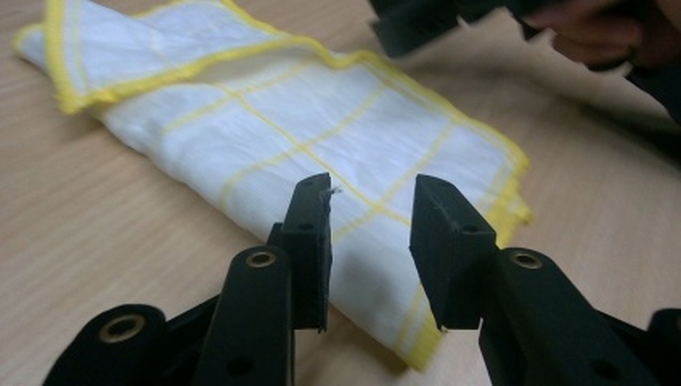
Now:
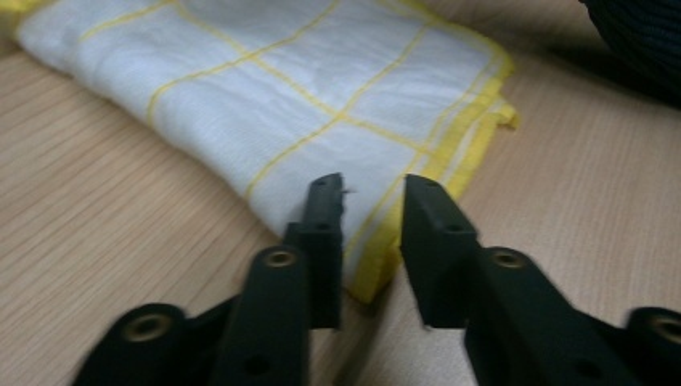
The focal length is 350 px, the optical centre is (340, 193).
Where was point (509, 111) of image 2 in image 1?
[524, 211]
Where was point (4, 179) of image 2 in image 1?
[90, 251]
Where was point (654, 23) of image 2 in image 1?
moved
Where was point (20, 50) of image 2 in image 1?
[102, 127]
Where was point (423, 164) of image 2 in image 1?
hidden
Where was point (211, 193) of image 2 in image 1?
hidden
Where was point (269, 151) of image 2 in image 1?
hidden
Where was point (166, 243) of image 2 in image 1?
hidden
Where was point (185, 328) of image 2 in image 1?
on the gripper
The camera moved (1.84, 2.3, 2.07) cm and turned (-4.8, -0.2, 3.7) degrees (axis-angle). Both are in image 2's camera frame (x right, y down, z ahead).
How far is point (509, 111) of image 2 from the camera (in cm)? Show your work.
Match in image 1: (524, 211)
Lens distortion: small
With the camera's turn undone = (524, 211) rotated by (4.8, 0.2, -3.7) degrees = (526, 170)
Disparity in y = 170 − 111 = 59 px
Pixels from centre = 170 − 193 = -23 px
Depth = (focal length × move down − pixels from centre × move ahead) ÷ disparity = (350 × 2.3 − (-23) × 2.07) ÷ 59 = (805 − (-47.61)) ÷ 59 = 852.61 ÷ 59 = 14.5 cm
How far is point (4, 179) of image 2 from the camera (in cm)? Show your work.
Match in image 1: (90, 251)
Lens distortion: small
With the camera's turn undone = (90, 251) rotated by (4.8, 0.2, -3.7) degrees = (98, 237)
Disparity in x = 98 − 4 = 94 px
Pixels from centre = 98 − 340 = -242 px
Depth = (focal length × move right − pixels from centre × move ahead) ÷ disparity = (350 × 1.84 − (-242) × 2.07) ÷ 94 = (644 − (-500.94)) ÷ 94 = 1144.94 ÷ 94 = 12.2 cm
